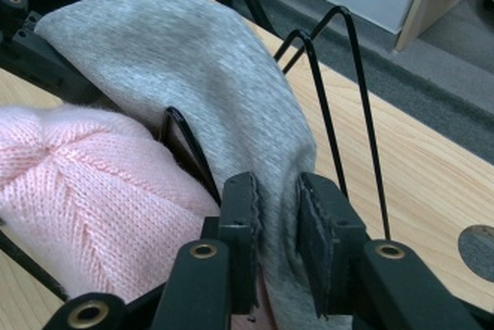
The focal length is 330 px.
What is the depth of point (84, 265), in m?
0.073
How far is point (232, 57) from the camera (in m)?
0.101
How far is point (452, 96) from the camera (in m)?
1.161
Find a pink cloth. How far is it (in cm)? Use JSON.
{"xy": [66, 167], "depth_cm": 8.1}
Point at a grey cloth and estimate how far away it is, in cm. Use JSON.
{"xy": [173, 53], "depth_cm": 10.9}
